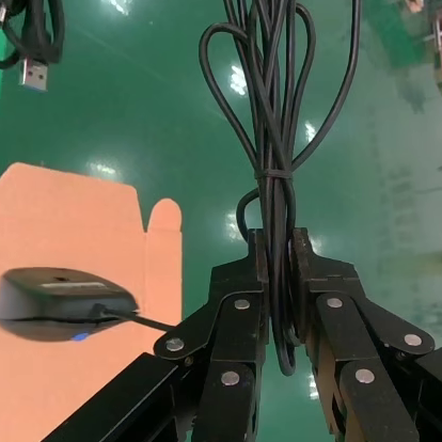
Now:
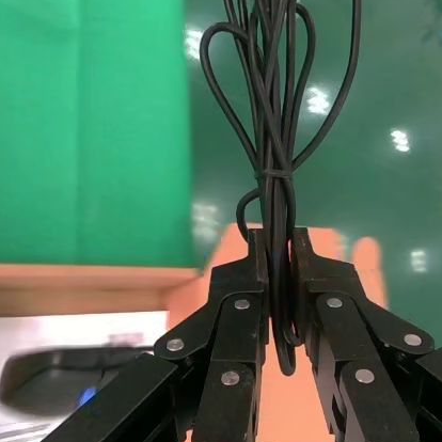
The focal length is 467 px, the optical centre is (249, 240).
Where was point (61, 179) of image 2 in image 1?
out of view
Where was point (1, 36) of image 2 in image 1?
out of view
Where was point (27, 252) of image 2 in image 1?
out of view
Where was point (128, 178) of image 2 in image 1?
out of view
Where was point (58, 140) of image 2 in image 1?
out of view
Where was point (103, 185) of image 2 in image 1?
out of view
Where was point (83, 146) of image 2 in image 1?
out of view
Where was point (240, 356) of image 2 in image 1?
on the gripper
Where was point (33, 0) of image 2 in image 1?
out of view
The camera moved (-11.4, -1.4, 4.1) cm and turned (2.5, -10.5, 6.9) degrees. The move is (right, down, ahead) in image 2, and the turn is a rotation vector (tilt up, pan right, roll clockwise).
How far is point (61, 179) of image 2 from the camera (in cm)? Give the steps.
In image 1: out of view, so can't triangulate
Depth by eye ~ 38.4 cm
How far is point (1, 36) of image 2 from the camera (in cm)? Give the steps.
In image 1: out of view, so can't triangulate
Depth by eye ~ 38.2 cm
